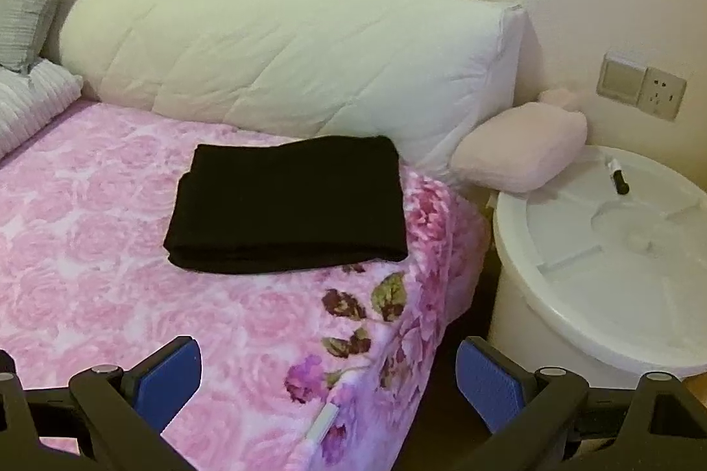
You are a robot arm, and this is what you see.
Scanning this image left to right, as in English, would you reach the pink bed cover at pixel (49, 267) after or before the centre?

before

If the camera rolled a half turn around its lens axis, which side of the image would the pink bed cover at pixel (49, 267) be on, left or right?

right

